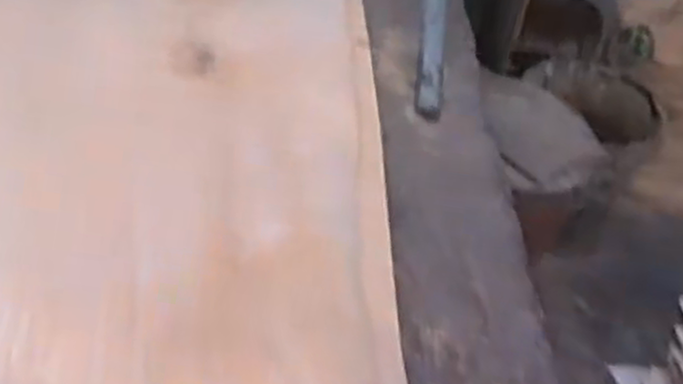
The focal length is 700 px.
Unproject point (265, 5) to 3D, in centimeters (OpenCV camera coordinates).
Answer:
(-10.5, -25.5, 94.9)

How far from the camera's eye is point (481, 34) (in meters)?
1.53

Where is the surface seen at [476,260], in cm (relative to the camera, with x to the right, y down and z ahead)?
(12.8, 6.8, 78.6)

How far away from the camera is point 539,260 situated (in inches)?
62.13

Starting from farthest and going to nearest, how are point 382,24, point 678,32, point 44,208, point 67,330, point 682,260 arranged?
1. point 682,260
2. point 678,32
3. point 382,24
4. point 44,208
5. point 67,330

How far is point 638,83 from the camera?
1853mm

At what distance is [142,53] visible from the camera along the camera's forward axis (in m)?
0.84

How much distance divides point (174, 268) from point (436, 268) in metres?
0.27

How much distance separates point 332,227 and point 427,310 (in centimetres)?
12.0

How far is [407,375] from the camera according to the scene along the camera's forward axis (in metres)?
0.69

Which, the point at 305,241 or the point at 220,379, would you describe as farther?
the point at 305,241

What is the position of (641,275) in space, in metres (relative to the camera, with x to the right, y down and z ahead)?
(0.744, 0.206, 2.105)

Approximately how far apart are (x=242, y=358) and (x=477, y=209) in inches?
12.91

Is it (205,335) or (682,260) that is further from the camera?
(682,260)

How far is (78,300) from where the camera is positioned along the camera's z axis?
2.057ft

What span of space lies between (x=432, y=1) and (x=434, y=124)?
0.511ft

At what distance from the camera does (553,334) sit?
64.94 inches

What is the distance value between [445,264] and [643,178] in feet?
4.70

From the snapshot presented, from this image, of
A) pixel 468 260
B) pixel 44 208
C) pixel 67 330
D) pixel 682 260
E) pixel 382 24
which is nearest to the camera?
pixel 67 330

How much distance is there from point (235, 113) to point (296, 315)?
0.851ft

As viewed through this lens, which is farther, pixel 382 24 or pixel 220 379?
pixel 382 24

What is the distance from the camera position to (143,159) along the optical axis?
740mm

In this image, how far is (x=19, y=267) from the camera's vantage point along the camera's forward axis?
630 mm
